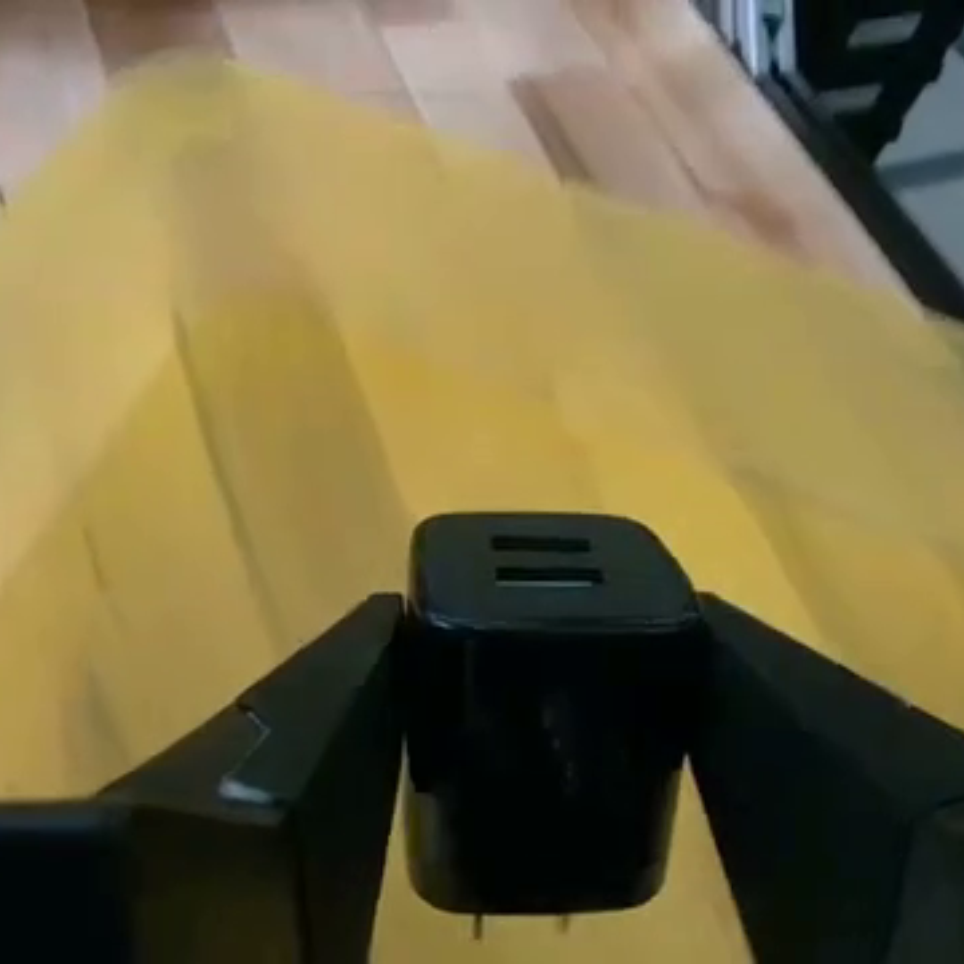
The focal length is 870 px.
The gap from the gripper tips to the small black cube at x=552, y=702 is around 0.9 in.
